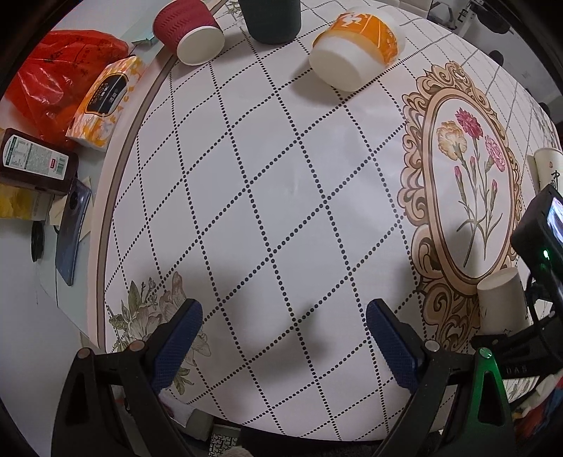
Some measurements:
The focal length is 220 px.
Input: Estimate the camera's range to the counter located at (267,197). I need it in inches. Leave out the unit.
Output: 9.0
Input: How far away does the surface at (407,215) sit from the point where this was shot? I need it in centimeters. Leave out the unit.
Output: 21.3
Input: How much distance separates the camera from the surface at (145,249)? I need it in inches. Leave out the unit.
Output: 9.5
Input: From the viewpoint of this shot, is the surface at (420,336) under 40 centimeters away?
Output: Yes
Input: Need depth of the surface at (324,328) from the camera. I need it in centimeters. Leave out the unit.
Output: 21.7
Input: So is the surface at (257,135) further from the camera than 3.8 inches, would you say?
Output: Yes
